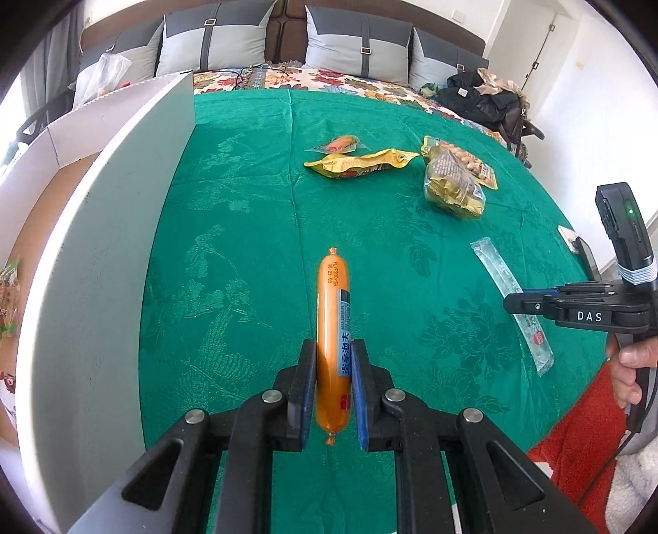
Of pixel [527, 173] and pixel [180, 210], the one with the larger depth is pixel [527, 173].
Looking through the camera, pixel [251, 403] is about 72 millimeters away.
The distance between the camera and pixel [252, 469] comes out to 46 millimeters.
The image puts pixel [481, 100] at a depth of 905 millimeters.
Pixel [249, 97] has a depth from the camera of 389 millimeters.
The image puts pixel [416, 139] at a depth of 395 millimeters.
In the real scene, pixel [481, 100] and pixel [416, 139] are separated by 1075 millimeters, point to point.
